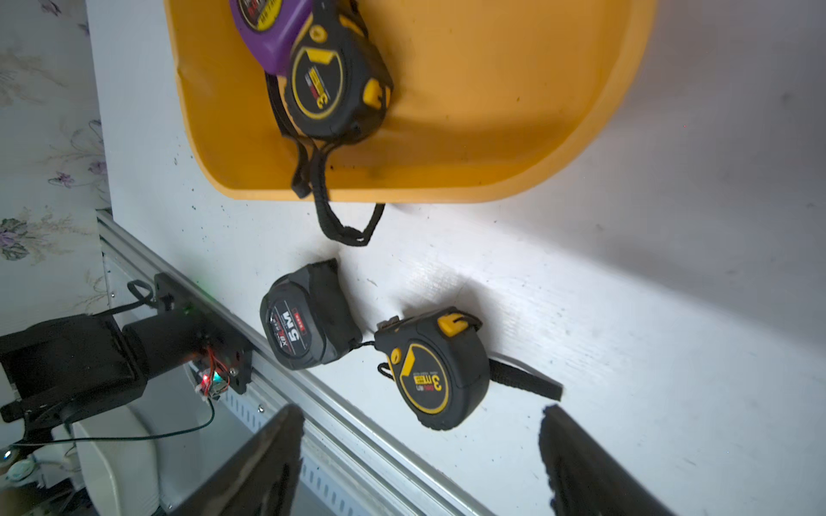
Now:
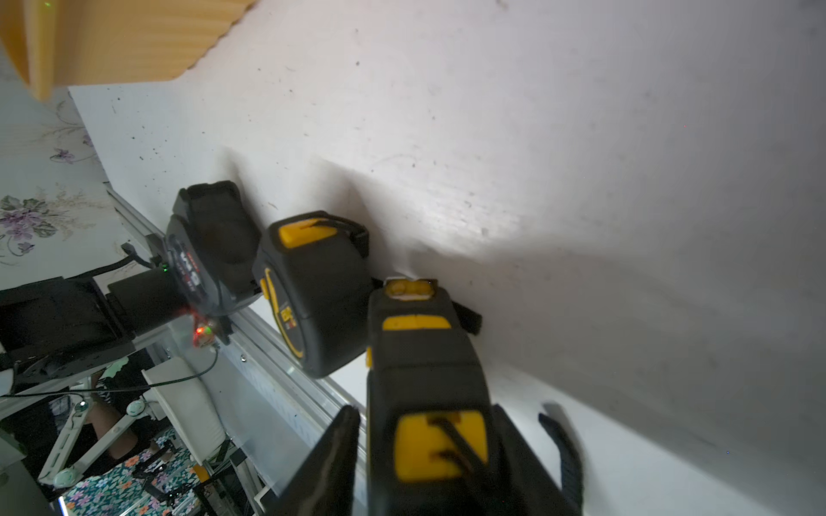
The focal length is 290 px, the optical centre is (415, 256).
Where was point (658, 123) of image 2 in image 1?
[672, 298]
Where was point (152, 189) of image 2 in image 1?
[192, 235]
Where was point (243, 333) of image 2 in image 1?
[265, 382]
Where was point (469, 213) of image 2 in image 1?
[558, 320]
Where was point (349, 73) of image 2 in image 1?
[486, 224]
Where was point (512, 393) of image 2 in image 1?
hidden
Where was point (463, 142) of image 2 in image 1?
[563, 281]
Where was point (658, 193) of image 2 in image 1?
[671, 329]
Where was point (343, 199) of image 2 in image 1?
[453, 292]
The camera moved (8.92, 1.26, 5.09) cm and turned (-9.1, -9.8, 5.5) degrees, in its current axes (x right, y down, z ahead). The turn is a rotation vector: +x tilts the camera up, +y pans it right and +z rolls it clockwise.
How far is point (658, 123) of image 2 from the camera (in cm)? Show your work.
Same point in image 1: (672, 298)
Lens distortion: small, but non-square pixels can throw off triangulation
Depth ≈ 6.2 cm
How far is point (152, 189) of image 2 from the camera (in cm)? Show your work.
Same point in image 1: (192, 235)
Lens distortion: small
Corrected for the turn = (192, 235) rotated by (9.1, 9.8, -5.5) degrees = (256, 210)
Parallax in x = 256 − 152 = 104 px
Pixels from centre = 256 − 415 = -159 px
Depth = (focal length × move right − pixels from centre × move ahead) ÷ parallax = (290 × 8.92 − (-159) × 5.09) ÷ 104 = (2586.8 − (-809.31)) ÷ 104 = 3396.11 ÷ 104 = 32.7 cm
